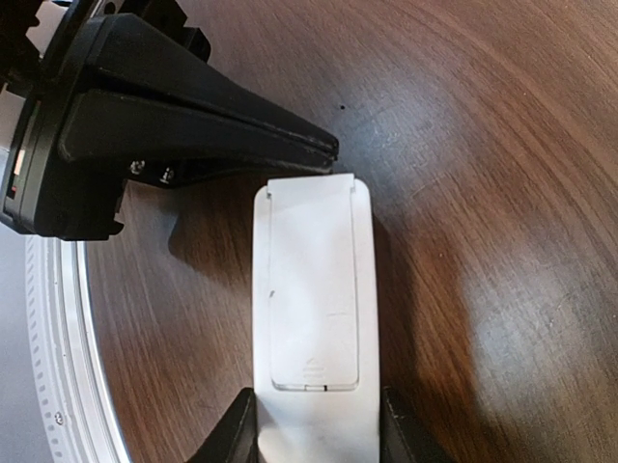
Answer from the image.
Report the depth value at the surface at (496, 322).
Somewhere near 87 mm.
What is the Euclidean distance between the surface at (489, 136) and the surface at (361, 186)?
Looks like 52 mm.
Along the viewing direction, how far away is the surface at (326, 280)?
About 88 mm.
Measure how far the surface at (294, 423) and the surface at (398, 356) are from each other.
The distance is about 39 mm.
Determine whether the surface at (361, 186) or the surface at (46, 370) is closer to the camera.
The surface at (361, 186) sits closer.
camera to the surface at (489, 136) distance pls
Maybe 100 mm.
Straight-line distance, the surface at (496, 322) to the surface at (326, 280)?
Roughly 55 mm in a straight line.
